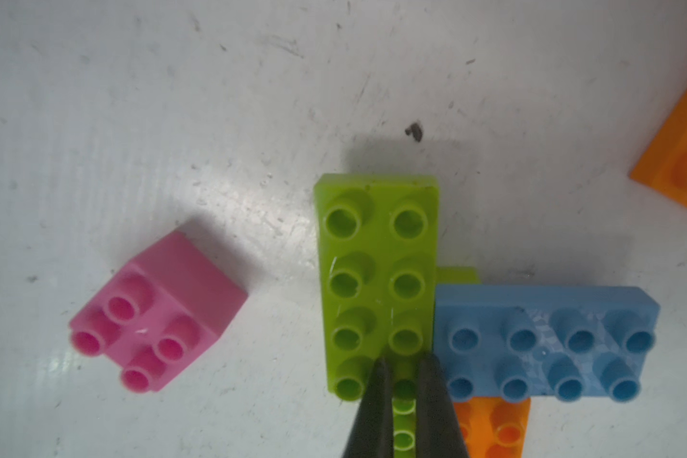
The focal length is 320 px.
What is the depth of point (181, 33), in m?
0.08
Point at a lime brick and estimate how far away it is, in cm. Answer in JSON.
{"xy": [376, 280], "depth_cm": 8.2}
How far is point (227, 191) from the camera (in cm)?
9.7
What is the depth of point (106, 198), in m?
0.10
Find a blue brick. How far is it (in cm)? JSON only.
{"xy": [545, 341], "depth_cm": 8.9}
